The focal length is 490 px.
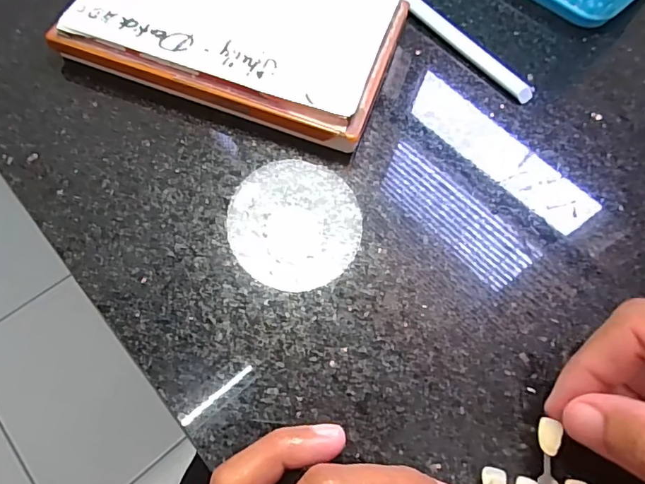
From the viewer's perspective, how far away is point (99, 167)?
20.9 centimetres

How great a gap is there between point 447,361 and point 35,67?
234 mm

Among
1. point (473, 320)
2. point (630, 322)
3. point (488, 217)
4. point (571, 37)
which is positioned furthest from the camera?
point (571, 37)

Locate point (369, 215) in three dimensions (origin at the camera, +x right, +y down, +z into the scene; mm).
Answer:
(20, -12, 213)

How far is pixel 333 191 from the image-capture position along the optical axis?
217mm

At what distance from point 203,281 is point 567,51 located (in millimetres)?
232

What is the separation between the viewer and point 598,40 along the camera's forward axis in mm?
277

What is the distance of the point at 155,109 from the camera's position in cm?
22.6

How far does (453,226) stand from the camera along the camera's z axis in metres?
0.21

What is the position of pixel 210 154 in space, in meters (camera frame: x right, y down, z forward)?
(-0.052, -0.040, 0.218)

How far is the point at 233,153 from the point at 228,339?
86mm

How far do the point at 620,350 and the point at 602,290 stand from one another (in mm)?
57

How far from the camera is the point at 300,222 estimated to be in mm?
208

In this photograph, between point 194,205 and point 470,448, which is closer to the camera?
point 470,448

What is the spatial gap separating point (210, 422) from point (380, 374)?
0.06m

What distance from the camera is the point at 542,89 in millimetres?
257

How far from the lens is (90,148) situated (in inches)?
8.34

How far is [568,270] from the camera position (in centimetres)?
21.2

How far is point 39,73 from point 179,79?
75 mm

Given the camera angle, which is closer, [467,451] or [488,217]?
[467,451]

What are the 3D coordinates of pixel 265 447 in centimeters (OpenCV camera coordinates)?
(-1.8, 6.6, 15.8)

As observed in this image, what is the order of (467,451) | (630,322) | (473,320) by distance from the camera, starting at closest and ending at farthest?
1. (630,322)
2. (467,451)
3. (473,320)

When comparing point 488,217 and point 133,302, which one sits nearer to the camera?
point 133,302
